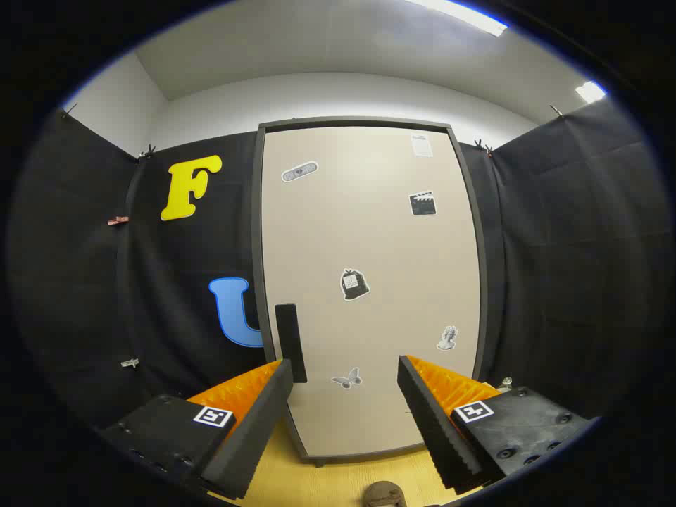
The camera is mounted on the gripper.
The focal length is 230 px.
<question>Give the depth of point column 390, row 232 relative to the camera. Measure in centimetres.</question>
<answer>32 cm</answer>
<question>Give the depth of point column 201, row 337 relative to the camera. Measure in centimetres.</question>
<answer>68 cm</answer>
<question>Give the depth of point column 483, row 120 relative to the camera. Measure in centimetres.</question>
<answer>110 cm</answer>
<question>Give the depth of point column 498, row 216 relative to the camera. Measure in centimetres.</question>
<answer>93 cm</answer>
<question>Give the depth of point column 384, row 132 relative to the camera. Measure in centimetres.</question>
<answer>34 cm</answer>
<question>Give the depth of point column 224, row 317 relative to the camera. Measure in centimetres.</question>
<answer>71 cm</answer>
